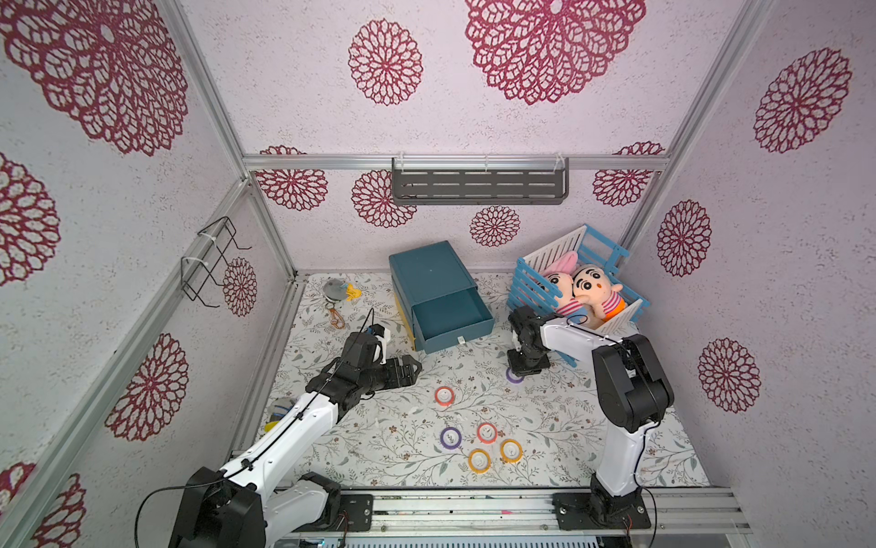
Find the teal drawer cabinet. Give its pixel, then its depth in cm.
(440, 301), 86.4 cm
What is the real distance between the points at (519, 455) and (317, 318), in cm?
73.0
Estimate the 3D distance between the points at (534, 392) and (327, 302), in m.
0.708
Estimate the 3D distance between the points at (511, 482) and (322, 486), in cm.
42.9
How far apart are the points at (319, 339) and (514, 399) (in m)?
0.614
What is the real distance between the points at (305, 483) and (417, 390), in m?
0.377
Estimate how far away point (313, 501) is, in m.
0.610
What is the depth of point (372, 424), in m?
0.889
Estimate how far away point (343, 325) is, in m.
1.090
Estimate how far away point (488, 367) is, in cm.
99.7
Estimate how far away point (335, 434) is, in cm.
87.0
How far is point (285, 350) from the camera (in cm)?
103.6
